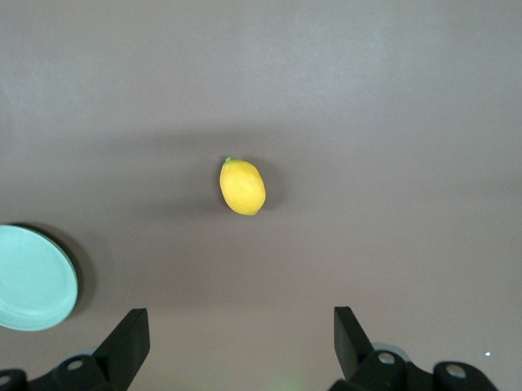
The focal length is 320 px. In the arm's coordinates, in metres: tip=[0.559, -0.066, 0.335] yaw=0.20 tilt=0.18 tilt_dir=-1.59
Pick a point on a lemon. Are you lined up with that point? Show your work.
Lemon: at (241, 183)
Spot straight below the gripper: (261, 177)
Offset right in the image ≈ -0.026 m
Offset up in the image ≈ -0.005 m
Image right, in the arm's axes = (cos(yaw), sin(yaw)) = (cos(0.20), sin(0.20)) = (0.980, 0.199)
Image up, in the arm's axes = (-sin(yaw), cos(yaw)) = (-0.199, 0.980)
Move = offset right × image right + offset up × image up = -0.026 × (0.980, 0.199) + (-0.005) × (-0.199, 0.980) = (-0.024, -0.010) m
Goal = tip + move = (0.559, -0.066) + (-0.024, -0.010) = (0.535, -0.076) m
Length of the move = √((-0.024)² + (-0.010)²) = 0.026 m
Lined up (within 0.02 m)? 0.026 ≥ 0.02, so no
